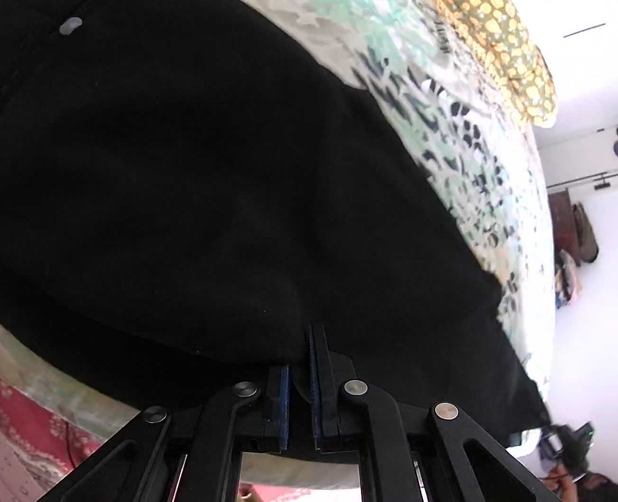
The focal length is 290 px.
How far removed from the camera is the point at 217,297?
10.8 cm

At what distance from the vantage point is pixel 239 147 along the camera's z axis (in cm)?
13.1

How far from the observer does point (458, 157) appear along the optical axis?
0.398m

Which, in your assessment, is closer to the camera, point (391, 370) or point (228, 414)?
point (228, 414)

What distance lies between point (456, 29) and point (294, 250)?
1.089m

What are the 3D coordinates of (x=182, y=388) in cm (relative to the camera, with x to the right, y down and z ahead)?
(-5.4, 5.9, 10.7)

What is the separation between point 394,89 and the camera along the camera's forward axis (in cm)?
32.2

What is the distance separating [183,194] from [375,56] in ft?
1.110

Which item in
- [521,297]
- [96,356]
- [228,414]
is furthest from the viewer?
[521,297]

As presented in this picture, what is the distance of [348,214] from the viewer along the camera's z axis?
15.8 centimetres

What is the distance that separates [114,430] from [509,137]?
100.3cm

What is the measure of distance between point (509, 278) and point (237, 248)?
52.7 cm

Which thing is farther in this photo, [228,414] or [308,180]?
[308,180]

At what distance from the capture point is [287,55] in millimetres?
146

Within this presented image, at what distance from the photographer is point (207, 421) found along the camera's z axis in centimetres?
5.9

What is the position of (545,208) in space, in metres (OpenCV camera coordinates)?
(0.949, -0.171, 0.884)

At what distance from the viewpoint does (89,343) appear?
9.0cm
